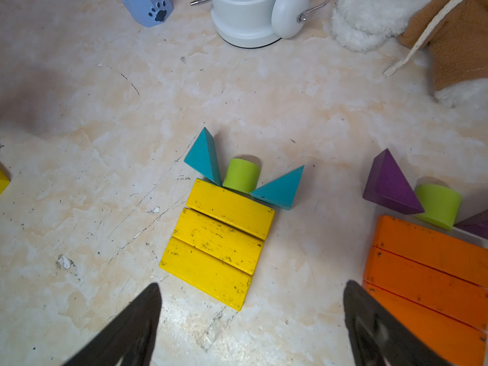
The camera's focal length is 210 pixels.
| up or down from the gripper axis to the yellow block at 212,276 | down |
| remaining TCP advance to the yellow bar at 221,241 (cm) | 9.8 |
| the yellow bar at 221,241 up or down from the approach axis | down |
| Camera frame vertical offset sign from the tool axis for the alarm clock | up |
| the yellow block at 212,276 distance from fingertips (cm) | 11.7 |
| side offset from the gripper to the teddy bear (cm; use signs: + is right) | +20.0 |
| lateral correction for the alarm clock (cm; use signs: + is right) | +0.4 |
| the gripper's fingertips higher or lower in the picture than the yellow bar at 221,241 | lower |
